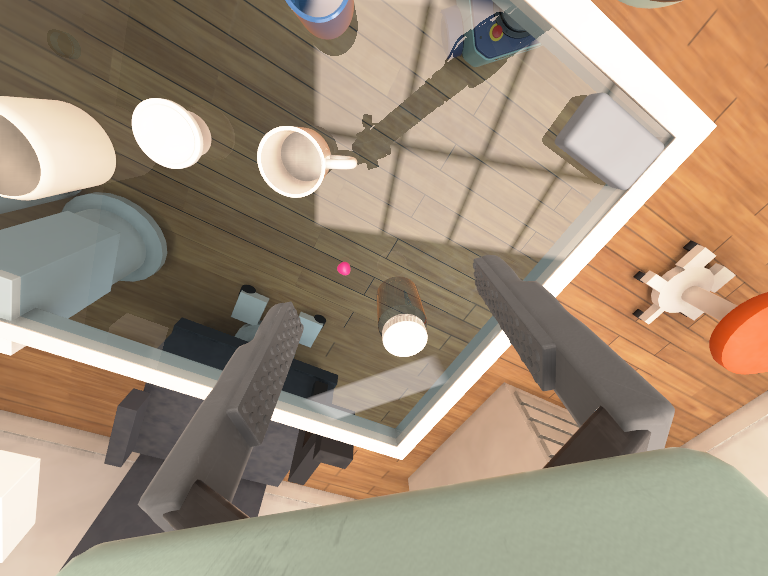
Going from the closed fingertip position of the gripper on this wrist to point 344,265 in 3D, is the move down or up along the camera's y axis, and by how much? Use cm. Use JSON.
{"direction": "up", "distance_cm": 3.9}

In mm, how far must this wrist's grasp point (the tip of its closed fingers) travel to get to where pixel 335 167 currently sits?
273

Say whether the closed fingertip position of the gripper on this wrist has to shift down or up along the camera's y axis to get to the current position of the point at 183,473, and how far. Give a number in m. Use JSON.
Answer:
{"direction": "down", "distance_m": 0.038}

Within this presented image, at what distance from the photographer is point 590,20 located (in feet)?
1.188

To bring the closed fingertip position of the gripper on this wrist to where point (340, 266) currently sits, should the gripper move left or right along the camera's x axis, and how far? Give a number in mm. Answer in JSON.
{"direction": "left", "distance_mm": 70}

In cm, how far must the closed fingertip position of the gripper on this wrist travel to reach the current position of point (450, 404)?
61.4

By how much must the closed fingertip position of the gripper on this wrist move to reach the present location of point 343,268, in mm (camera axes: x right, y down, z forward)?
(-65, -35, 349)

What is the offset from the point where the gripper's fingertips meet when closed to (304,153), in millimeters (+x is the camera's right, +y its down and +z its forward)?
(-109, -188, 279)

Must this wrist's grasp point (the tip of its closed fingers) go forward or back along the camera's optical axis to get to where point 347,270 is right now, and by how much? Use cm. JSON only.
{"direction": "forward", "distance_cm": 35.2}

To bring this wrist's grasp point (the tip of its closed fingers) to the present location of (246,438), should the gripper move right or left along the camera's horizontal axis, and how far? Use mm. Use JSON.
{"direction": "left", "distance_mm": 40}

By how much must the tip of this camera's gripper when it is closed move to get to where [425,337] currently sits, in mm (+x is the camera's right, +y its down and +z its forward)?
(58, 66, 284)

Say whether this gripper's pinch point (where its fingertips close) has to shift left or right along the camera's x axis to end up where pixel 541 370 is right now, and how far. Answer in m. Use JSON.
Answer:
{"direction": "right", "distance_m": 0.041}

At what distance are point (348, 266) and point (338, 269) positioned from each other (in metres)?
0.017

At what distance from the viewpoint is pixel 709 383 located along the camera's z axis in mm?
2247

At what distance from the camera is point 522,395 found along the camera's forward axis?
2052 mm

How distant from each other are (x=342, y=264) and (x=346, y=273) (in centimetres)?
1.6

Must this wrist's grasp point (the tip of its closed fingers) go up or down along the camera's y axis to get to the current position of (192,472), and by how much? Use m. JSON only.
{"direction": "down", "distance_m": 0.038}

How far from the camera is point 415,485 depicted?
8.251ft

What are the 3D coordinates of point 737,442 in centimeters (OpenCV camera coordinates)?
(276.3, 120.8, 235.1)
